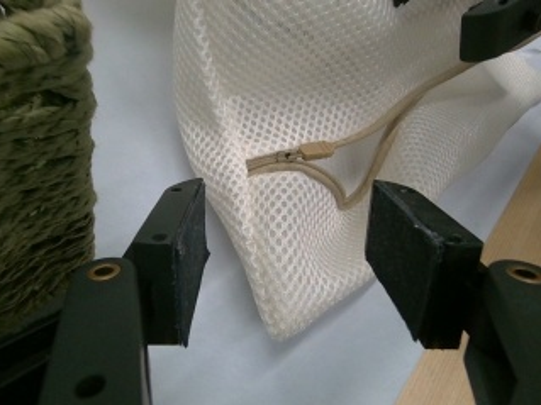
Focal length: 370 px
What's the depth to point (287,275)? Close to 0.162 m.
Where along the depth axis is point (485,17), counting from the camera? Close to 0.138 m.
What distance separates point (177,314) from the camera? Around 0.073 m.
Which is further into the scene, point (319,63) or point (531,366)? Farther: point (319,63)
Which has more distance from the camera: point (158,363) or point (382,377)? That's point (382,377).
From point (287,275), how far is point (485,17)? Close to 0.125 m.
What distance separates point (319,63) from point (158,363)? Straight line: 0.154 m.
